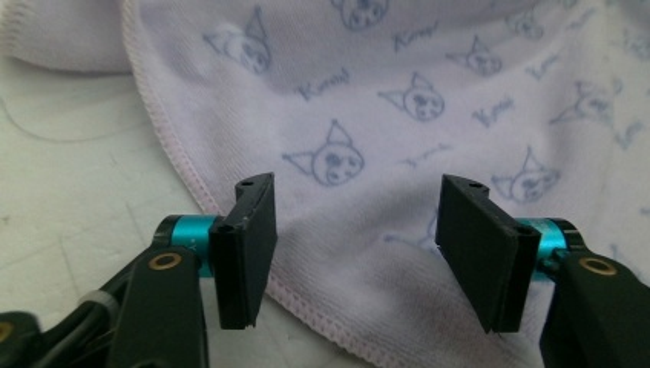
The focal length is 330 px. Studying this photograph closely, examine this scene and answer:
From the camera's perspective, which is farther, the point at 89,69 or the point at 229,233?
the point at 89,69

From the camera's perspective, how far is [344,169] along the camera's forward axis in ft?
0.341

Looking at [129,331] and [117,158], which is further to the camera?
[117,158]

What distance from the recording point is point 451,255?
8.7 centimetres

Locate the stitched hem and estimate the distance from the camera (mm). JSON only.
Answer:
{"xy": [200, 192], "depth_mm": 97}

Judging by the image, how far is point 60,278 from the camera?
3.72 inches

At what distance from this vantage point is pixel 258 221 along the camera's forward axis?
7.7 cm

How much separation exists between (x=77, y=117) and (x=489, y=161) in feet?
0.497

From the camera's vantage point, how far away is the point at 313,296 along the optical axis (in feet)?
0.285

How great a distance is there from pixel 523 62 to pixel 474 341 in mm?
134

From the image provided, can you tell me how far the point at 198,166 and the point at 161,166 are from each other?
2.2cm

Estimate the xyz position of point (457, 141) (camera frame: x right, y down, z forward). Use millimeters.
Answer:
(48, -15, 121)

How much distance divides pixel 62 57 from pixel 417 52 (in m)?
0.145

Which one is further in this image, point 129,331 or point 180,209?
point 180,209

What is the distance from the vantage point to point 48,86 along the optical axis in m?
0.129

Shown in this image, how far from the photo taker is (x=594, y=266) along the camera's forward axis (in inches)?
2.43

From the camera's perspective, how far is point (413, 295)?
8.8 centimetres

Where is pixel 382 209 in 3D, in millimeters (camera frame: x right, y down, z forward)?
(17, 8, 99)
